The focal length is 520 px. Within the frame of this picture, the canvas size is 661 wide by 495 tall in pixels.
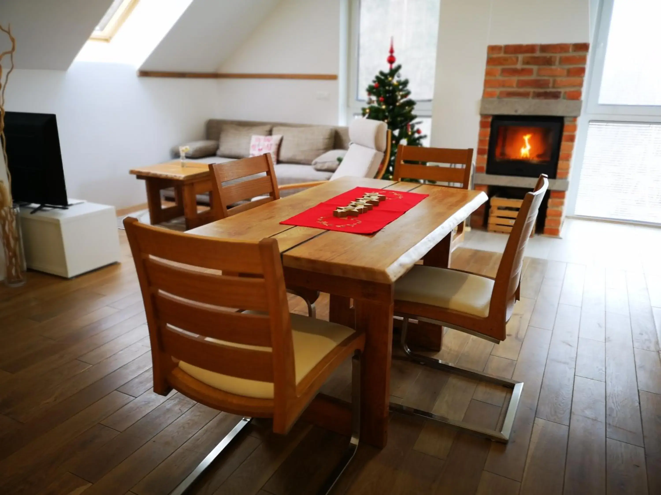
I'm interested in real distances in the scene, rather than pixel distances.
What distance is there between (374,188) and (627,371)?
56.6 inches

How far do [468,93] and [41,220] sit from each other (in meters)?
3.44

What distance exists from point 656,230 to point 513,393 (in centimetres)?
333

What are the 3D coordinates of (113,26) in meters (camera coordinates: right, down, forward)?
(-2.13, -2.18, 5.08)

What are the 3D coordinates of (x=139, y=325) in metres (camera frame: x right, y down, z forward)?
(-1.02, 0.42, 2.76)

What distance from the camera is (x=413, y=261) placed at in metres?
1.61

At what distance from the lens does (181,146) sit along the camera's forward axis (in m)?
5.37

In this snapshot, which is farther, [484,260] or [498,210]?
[498,210]

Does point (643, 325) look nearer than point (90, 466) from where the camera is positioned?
No

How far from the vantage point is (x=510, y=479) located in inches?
66.8

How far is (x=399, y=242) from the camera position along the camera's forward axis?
5.57ft

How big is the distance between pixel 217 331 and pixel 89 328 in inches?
69.3

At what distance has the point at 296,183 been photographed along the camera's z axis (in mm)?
4078

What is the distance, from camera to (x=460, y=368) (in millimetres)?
2338

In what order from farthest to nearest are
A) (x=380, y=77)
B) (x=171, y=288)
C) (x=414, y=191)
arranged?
(x=380, y=77), (x=414, y=191), (x=171, y=288)

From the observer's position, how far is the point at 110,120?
498cm

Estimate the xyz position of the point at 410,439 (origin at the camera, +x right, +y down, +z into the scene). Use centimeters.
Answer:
(29, 70, 189)

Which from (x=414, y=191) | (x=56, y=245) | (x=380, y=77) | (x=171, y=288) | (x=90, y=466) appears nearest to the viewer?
(x=171, y=288)

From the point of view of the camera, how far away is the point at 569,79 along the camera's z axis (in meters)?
4.07

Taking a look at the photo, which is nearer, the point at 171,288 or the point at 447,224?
the point at 171,288

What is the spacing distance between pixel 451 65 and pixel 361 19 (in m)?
1.50

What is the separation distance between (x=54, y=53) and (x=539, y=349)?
167 inches

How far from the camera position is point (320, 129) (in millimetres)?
5371
